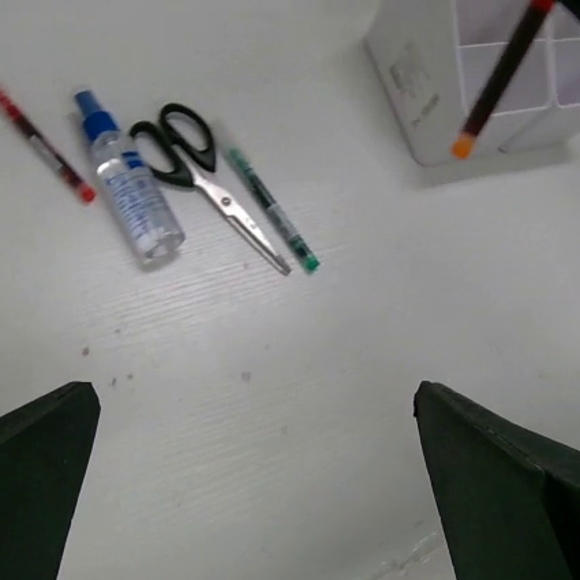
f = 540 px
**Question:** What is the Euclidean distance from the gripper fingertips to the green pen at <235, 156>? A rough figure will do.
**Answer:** 31 cm

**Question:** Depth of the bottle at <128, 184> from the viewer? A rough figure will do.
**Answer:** 36 cm

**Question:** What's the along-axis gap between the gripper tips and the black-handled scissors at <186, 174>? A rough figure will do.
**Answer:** 26 cm

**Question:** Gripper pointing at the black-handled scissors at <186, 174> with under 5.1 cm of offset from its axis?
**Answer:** Nope

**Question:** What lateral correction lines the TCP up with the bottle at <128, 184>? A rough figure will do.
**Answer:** Left by 9 cm

